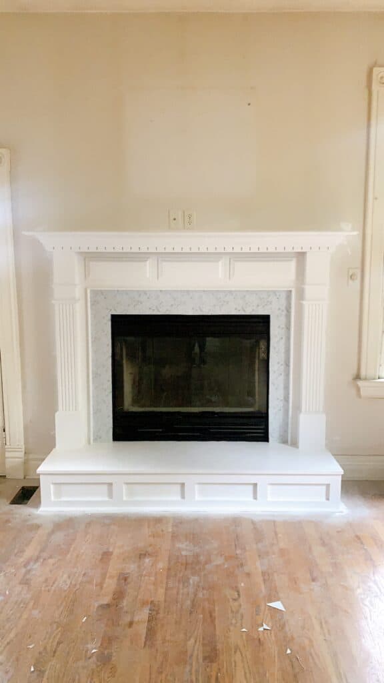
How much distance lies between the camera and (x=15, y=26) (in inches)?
121

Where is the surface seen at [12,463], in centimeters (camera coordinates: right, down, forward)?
(-109, 74, 345)

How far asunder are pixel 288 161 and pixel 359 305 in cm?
91

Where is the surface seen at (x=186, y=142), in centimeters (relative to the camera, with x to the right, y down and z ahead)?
(-3, -110, 314)

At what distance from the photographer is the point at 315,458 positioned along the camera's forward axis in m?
3.16

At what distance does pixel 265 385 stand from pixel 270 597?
135cm

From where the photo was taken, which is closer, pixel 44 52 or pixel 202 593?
pixel 202 593

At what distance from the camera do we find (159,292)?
329 centimetres

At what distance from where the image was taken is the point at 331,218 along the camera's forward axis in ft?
10.5

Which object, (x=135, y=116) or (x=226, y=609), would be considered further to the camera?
(x=135, y=116)

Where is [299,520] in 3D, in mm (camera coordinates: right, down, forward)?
(553, 919, 2922)

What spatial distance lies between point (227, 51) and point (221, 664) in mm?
2886

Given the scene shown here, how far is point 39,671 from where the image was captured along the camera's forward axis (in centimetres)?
188

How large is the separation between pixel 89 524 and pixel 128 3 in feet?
8.83

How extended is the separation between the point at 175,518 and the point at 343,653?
1.16 m

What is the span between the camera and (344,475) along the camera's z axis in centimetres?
346

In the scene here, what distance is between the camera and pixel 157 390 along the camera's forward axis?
3408mm

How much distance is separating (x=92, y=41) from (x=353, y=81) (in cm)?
143

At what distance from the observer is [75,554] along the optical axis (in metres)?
2.61

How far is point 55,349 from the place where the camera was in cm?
335

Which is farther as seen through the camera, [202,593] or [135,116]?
[135,116]
